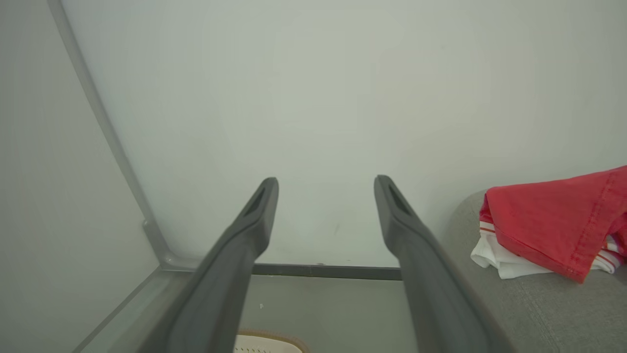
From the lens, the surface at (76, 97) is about 0.60 meters away.
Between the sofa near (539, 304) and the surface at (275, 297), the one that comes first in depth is the sofa near (539, 304).
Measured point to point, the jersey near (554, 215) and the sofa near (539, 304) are 0.10 meters apart.
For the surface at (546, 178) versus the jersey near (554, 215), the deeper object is the surface at (546, 178).
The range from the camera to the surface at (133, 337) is 0.66 meters.
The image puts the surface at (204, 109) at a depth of 0.60 meters.
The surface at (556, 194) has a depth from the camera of 0.26 meters.
